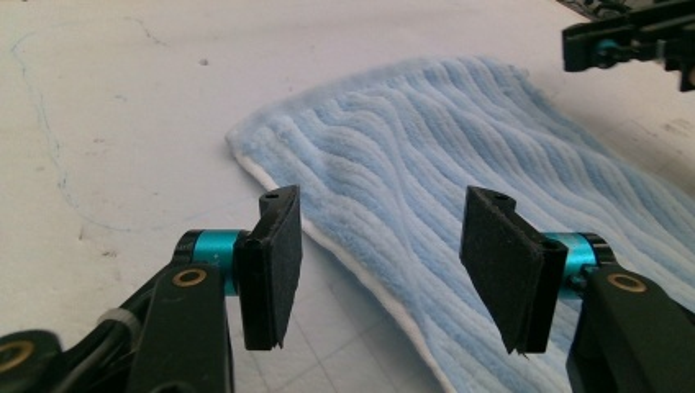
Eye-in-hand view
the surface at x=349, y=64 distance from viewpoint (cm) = 27.2
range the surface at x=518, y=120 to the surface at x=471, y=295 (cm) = 15.3
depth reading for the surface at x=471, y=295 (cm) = 16.5
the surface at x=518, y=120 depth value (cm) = 25.7
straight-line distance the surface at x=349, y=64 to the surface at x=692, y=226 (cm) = 24.8
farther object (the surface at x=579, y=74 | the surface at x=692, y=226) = surface at x=579, y=74
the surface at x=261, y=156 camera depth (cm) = 18.8
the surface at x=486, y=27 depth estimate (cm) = 38.9
